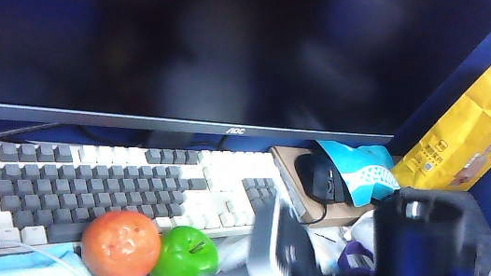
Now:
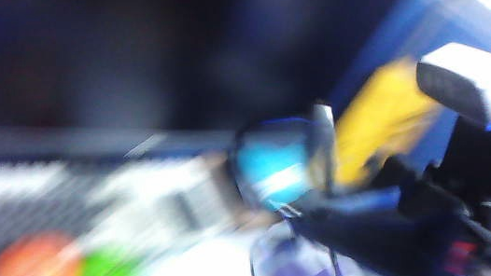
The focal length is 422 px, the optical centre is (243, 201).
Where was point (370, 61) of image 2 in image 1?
[481, 57]
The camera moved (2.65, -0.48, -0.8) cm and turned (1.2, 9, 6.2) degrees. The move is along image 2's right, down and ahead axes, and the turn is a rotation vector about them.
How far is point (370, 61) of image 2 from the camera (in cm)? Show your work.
Match in image 1: (481, 57)
Lens distortion: small
Corrected for the turn = (481, 57) rotated by (-1.2, -9, -6.2) degrees = (384, 57)
Parallax in x = 384 − 370 = 14 px
Pixels from centre = 384 − 243 = 141 px
Depth = (focal length × move right − pixels from centre × move ahead) ÷ parallax = (422 × 2.65 − 141 × (-0.8)) ÷ 14 = (1118.3 − (-112.8)) ÷ 14 = 1231.1 ÷ 14 = 87.9 cm
